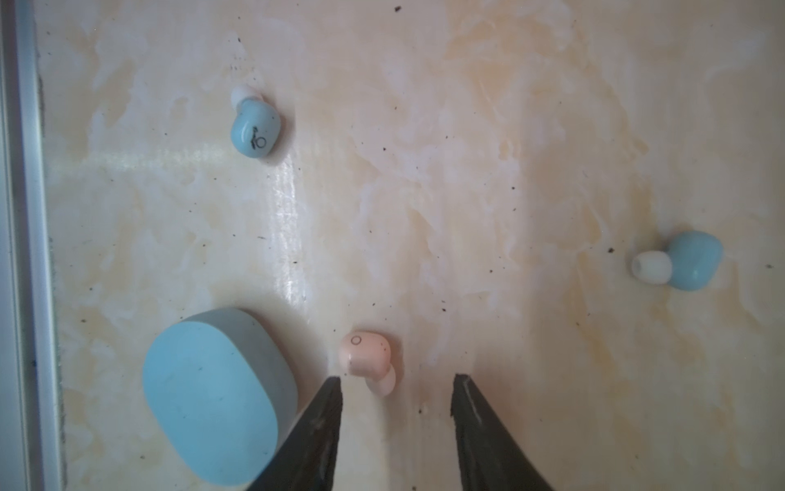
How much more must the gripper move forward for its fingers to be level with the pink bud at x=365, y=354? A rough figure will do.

2 cm

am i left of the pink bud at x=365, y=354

nope

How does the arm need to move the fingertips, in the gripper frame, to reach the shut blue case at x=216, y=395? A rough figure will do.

6 cm to the left, 0 cm down, 0 cm back

